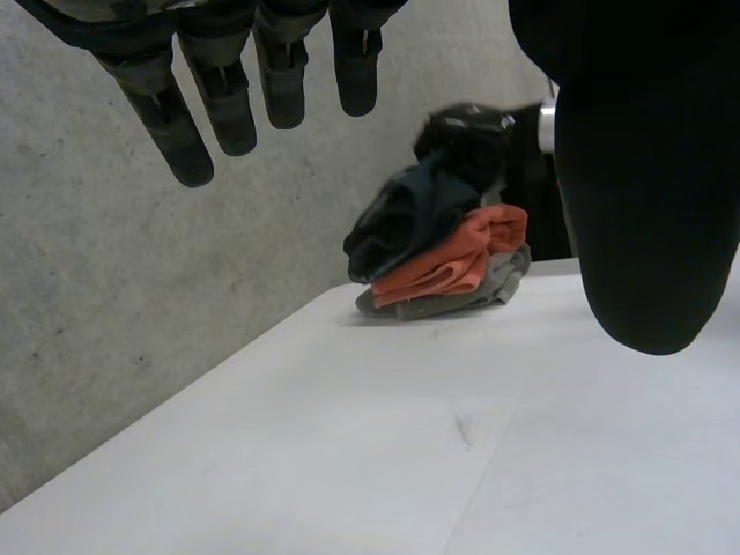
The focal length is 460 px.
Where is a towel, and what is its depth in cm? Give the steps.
Position in the image: (451, 268)
Opposite edges: (440, 245), (473, 291)
Apparent size = √((473 - 440)² + (291 - 245)²) = 57 px
Real size ≈ 7.4 cm
Depth = focal length · real size / apparent size = 460 · 7.4 / 57 = 59.7 cm
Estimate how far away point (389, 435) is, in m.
0.43
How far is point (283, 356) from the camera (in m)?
0.71
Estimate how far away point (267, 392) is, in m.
0.61
